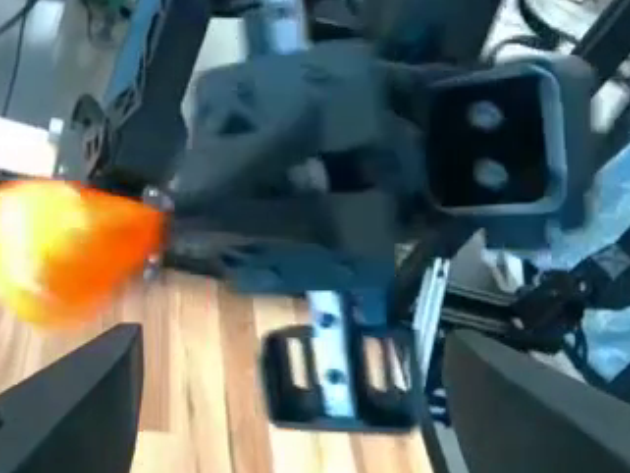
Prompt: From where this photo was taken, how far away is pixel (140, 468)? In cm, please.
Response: Its depth is about 50.6 cm.

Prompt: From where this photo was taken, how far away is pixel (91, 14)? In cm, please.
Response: Its depth is about 246.2 cm.

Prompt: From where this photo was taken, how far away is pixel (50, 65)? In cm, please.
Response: Its depth is about 212.4 cm.

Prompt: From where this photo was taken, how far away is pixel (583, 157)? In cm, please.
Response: Its depth is about 19.9 cm.

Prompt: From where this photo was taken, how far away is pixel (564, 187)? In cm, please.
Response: Its depth is about 19.8 cm.

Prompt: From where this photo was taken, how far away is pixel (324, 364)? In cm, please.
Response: Its depth is about 21.6 cm.

